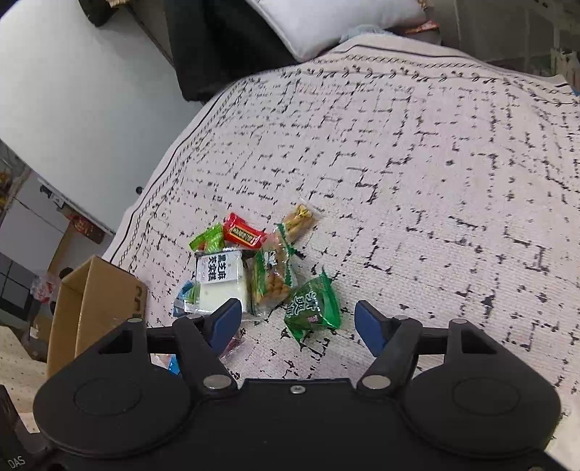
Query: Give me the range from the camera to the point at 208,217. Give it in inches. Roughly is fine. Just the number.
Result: 14
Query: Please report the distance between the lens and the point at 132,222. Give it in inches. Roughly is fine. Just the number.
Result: 17
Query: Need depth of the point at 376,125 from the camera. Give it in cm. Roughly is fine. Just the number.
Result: 29
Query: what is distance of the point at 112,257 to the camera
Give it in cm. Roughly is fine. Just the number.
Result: 42
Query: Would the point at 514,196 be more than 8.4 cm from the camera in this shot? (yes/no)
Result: yes
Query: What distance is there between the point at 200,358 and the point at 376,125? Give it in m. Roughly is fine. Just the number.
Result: 0.30
